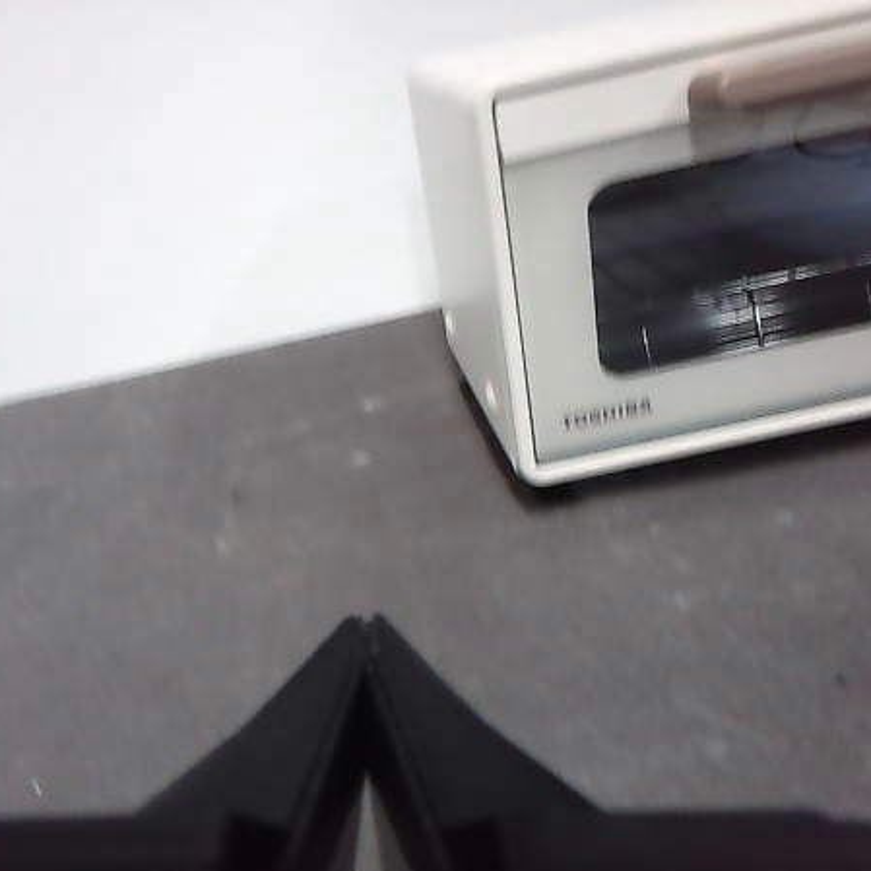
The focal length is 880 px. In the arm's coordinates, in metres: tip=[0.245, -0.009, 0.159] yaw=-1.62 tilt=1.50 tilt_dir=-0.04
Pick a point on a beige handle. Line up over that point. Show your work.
Beige handle: pixel (782, 78)
Where the gripper would land: below the picture
Gap right in the picture ≈ 0.160 m
Gap up in the picture ≈ 0.244 m
Picture right, in the arm's axes = (cos(yaw), sin(yaw)) = (cos(-1.62), sin(-1.62)) = (-0.049, -0.999)
Picture up, in the arm's axes = (-sin(yaw), cos(yaw)) = (0.999, -0.049)
Move = gap right × picture right + gap up × picture up = 0.160 × (-0.049, -0.999) + 0.244 × (0.999, -0.049) = (0.236, -0.172) m
New position = tip + move = (0.245, -0.009) + (0.236, -0.172) = (0.481, -0.181) m
Distance to move = √(0.236² + (-0.172)²) = 0.292 m
Lined up before the move (within 0.02 m)? 0.292 ≥ 0.02, so no
